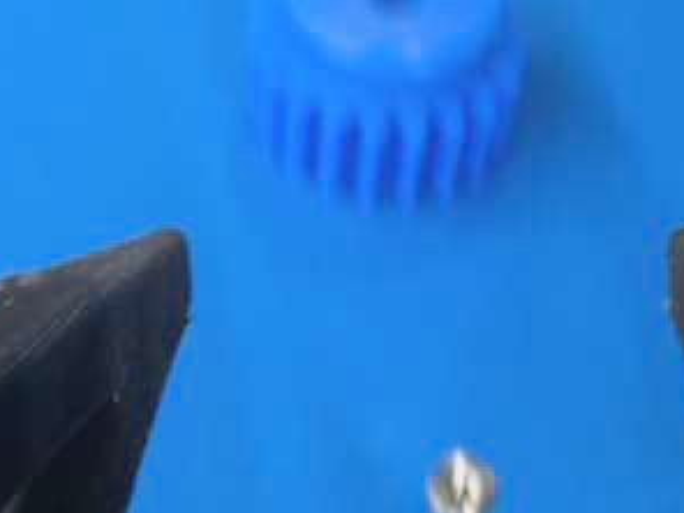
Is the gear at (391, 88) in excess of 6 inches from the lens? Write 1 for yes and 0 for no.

1

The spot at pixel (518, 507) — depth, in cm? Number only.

30.3

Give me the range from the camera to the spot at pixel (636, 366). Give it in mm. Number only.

324

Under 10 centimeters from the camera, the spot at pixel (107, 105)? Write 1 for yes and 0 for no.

0

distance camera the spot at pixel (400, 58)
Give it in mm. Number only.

318

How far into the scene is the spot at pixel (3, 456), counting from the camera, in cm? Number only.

10.6

